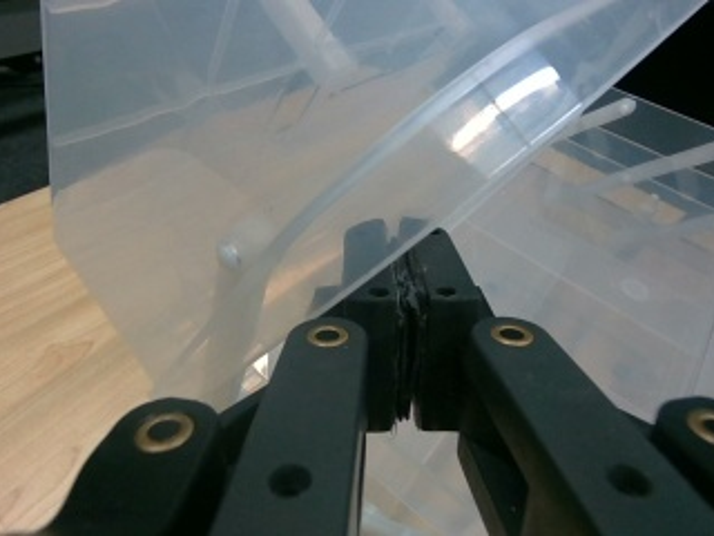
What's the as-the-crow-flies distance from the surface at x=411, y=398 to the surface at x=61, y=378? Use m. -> distance from the surface at x=411, y=398 to the surface at x=61, y=378 is roughly 0.302 m
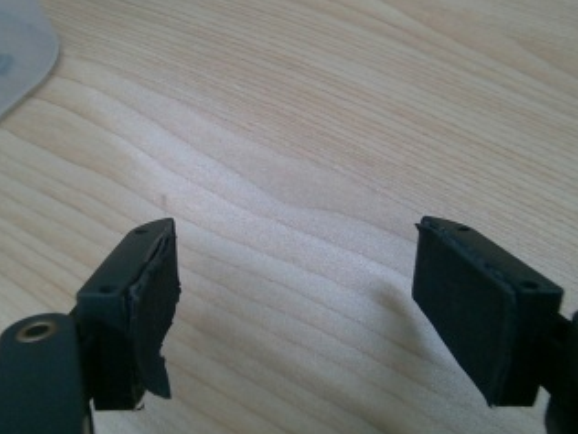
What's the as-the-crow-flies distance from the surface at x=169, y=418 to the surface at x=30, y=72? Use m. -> distance from the surface at x=169, y=418 to the surface at x=30, y=72 is roughly 0.151 m
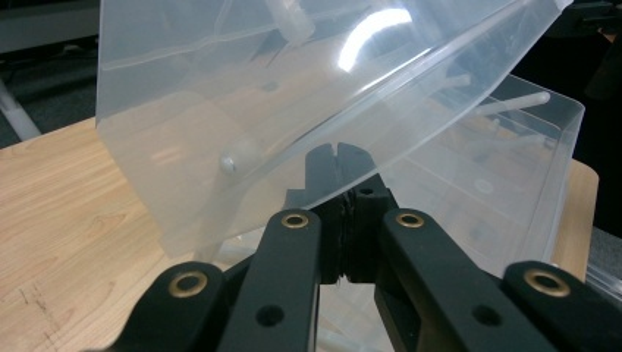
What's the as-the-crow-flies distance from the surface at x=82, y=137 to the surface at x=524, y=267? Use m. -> distance from the surface at x=82, y=137 to the surface at x=524, y=267 is roughly 0.484 m
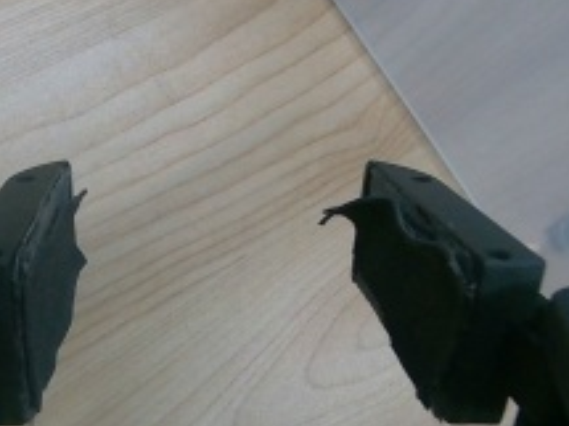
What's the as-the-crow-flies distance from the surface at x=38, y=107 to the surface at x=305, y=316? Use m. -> distance from the surface at x=38, y=107 to the surface at x=305, y=316 is roughly 0.109 m
